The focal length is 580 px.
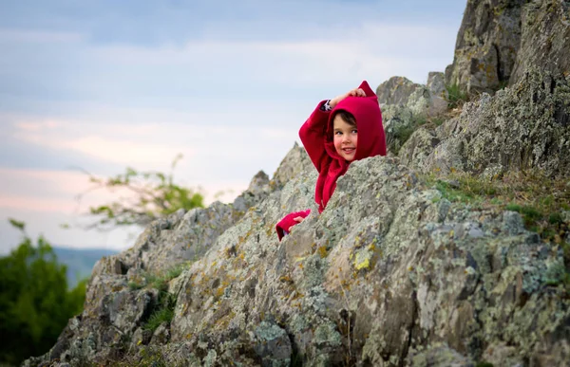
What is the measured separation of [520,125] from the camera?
8.66 metres

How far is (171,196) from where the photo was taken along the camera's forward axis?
34.4 meters

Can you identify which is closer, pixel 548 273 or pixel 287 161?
pixel 548 273

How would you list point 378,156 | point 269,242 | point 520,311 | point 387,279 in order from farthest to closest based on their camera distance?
point 269,242, point 378,156, point 387,279, point 520,311

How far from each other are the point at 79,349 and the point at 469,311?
28.0 ft

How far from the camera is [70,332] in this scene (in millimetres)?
12836

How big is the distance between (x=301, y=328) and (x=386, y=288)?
1.13 meters

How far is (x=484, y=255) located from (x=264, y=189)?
1005 centimetres

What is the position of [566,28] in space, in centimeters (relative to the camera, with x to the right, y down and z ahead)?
(510, -281, 1059)

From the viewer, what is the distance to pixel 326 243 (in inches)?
280

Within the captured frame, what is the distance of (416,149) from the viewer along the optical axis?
1077 centimetres

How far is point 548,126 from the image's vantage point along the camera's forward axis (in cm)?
841

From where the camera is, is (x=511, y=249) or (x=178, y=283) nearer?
(x=511, y=249)

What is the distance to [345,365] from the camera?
6.06 metres

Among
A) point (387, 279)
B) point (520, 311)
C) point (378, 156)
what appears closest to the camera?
point (520, 311)

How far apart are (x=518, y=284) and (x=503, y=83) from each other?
8.31 metres

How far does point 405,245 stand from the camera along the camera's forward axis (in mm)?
6078

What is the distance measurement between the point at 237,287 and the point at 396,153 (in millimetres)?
4379

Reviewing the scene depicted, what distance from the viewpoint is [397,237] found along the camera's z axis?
624 centimetres

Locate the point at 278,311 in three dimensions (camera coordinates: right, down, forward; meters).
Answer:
(-0.07, 1.51, 6.90)

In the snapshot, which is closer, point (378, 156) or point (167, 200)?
point (378, 156)

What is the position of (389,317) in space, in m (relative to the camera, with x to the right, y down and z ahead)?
(1.04, 1.32, 5.78)

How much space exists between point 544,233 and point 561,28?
648 cm
